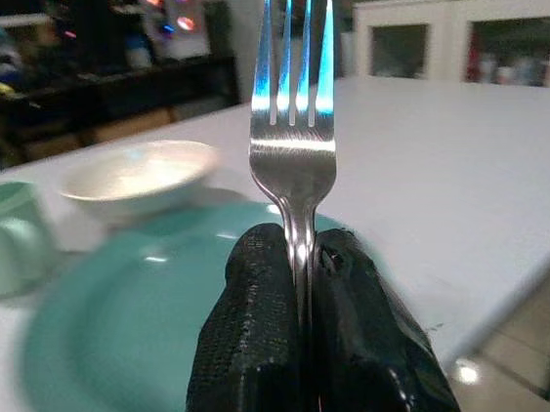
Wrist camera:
[request] ok so the surface at column 20, row 229 and the fork at column 293, row 125, which one is further away from the camera in this shot
Reply in plain English.
[reply] Ranking the surface at column 20, row 229 and the fork at column 293, row 125 by depth, the farther comes out as the surface at column 20, row 229.
[request] Who is nearer to the camera, the surface at column 157, row 313 or the surface at column 127, row 157? Reply in plain English.
[reply] Looking at the surface at column 157, row 313 and the surface at column 127, row 157, the camera sits closer to the surface at column 157, row 313.
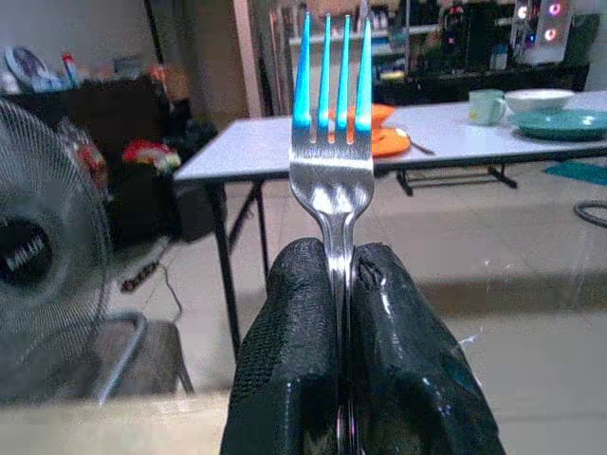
[request] ok so the surface at column 414, row 139 and the surface at column 313, row 338, which one is further away from the camera in this shot
Reply in plain English.
[reply] Ranking the surface at column 414, row 139 and the surface at column 313, row 338 by depth, the farther comes out as the surface at column 414, row 139.
[request] Who is nearer to the camera, the white bowl at column 539, row 99 or the surface at column 31, row 202? Reply in plain English.
[reply] Looking at the white bowl at column 539, row 99 and the surface at column 31, row 202, the camera sits closer to the surface at column 31, row 202.
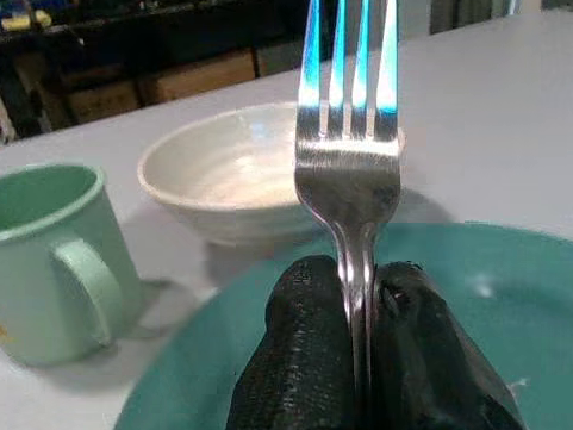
[request] ok so the fork at column 352, row 184 and the surface at column 224, row 211, which one is further away from the camera in this shot
Reply in plain English.
[reply] Ranking the fork at column 352, row 184 and the surface at column 224, row 211 by depth, the farther comes out as the surface at column 224, row 211.
[request] Who is nearer to the camera, the surface at column 182, row 305 or the surface at column 390, row 94? Reply in plain English.
[reply] Looking at the surface at column 182, row 305 and the surface at column 390, row 94, the camera sits closer to the surface at column 390, row 94.
